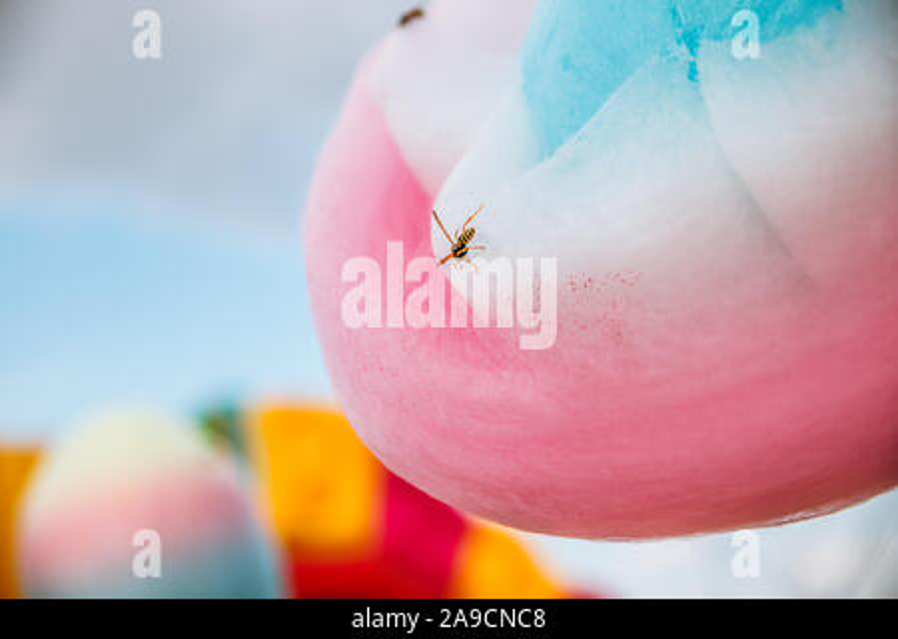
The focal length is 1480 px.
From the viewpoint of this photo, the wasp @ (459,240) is 0.420 metres away.
